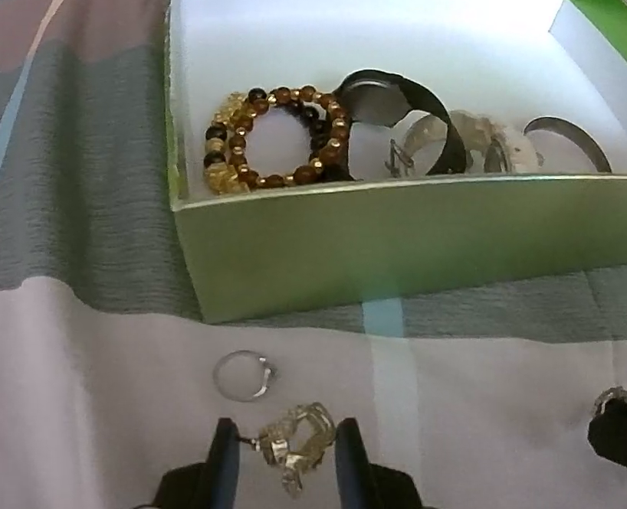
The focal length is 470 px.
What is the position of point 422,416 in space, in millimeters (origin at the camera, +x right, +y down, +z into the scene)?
(39, 57, 158)

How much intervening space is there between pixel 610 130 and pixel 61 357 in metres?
0.326

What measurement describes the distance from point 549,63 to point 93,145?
0.296 m

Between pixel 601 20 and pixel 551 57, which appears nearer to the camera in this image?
pixel 601 20

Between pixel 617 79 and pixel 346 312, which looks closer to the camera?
pixel 346 312

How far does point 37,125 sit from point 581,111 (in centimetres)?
31.9

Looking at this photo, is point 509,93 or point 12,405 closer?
point 12,405

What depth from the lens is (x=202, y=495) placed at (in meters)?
0.080

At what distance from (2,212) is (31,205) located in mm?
21

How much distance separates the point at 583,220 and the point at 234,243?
0.400ft

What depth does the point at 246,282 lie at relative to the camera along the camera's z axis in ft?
0.475

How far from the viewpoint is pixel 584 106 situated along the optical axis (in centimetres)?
26.7

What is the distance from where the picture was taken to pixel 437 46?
10.79 inches

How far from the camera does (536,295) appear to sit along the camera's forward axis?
18.9 cm

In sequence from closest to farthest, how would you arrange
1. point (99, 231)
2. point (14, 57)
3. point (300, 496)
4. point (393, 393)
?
point (300, 496), point (393, 393), point (99, 231), point (14, 57)

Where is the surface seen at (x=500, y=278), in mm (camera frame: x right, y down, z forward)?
(77, 9, 184)

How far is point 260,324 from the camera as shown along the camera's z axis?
170 millimetres

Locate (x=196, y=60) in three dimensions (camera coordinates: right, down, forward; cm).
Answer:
(-6.3, -11.1, 24.4)

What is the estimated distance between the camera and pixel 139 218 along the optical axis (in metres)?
0.187

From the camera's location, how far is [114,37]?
0.251 meters

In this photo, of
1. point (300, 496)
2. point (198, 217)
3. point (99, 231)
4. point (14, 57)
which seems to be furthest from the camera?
point (14, 57)

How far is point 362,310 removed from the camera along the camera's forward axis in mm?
177

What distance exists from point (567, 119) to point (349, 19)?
149 mm
